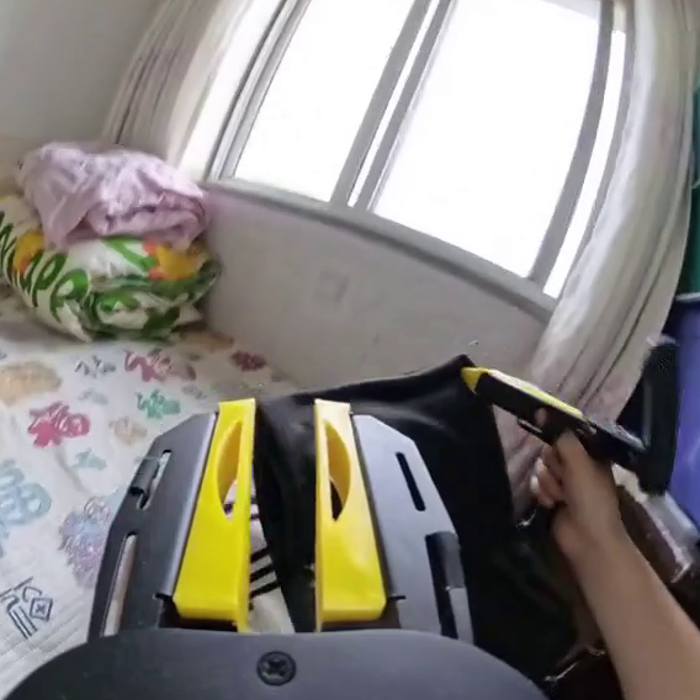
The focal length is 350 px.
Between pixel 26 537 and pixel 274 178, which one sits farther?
pixel 274 178

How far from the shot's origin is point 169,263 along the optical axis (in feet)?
3.527

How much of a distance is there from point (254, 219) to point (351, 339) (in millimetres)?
562

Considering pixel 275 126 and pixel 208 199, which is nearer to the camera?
pixel 208 199

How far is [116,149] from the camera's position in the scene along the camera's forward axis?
3.540 feet

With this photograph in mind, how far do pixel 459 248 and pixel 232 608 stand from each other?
1171 millimetres

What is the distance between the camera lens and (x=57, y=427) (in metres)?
0.524

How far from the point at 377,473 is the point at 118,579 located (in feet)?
0.223

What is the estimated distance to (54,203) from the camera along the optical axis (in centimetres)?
76.8

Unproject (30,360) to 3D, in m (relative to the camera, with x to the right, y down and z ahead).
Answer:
(-0.822, -0.002, 0.651)

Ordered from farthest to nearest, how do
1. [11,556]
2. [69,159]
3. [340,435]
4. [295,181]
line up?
[295,181] → [69,159] → [11,556] → [340,435]

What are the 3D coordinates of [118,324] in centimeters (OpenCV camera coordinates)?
(-72.3, -10.1, 94.2)

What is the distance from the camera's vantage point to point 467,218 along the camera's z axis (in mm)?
1138

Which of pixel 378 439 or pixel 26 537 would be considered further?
pixel 26 537

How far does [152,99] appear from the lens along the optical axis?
4.069ft

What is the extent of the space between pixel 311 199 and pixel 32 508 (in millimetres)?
1252

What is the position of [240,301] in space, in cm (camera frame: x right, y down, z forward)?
(-40.8, -19.2, 127.4)

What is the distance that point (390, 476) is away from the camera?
0.088 meters

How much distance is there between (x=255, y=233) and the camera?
3.943 ft

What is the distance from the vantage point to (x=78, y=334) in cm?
83.5

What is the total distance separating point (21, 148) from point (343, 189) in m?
1.713

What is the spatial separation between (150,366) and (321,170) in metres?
1.018

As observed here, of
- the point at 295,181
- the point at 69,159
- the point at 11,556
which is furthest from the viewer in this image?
the point at 295,181
